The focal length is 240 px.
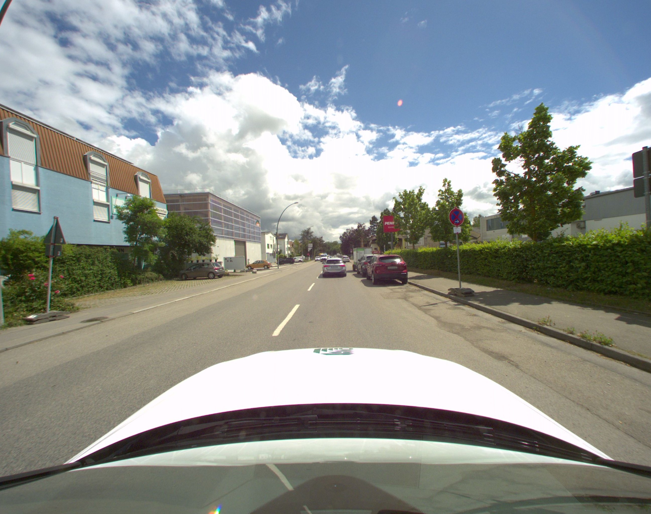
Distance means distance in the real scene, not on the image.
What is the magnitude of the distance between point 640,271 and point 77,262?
23738 mm

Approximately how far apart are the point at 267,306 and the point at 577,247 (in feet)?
29.9

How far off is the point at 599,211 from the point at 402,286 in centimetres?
4758

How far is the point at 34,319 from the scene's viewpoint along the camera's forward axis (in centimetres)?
665

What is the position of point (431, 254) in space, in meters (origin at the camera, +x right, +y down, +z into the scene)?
(7.06, -0.06, 16.94)

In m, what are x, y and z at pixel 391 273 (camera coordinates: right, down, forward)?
(3.14, 0.88, 12.41)

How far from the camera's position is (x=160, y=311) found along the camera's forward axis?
813 centimetres

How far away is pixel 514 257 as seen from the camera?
929 cm

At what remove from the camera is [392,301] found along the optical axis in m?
8.15

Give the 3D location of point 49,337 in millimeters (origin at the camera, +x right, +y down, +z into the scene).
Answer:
(-6487, 1874, 5634)

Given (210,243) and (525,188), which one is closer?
(525,188)

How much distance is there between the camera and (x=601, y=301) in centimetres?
591

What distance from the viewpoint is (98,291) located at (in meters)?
15.8

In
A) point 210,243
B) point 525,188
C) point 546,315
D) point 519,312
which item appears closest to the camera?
point 546,315

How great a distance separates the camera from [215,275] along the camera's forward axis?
847 inches

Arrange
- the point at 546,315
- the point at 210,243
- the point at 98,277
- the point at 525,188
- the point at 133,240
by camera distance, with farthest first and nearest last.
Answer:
the point at 210,243 → the point at 133,240 → the point at 98,277 → the point at 525,188 → the point at 546,315

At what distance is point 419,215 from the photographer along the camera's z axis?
2044cm

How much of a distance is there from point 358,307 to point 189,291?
10.1 meters

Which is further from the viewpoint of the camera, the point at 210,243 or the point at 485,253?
the point at 210,243

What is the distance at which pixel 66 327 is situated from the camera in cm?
633

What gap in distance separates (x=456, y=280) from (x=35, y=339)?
14236 millimetres

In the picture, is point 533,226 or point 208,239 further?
point 208,239

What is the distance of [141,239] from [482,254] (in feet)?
74.3
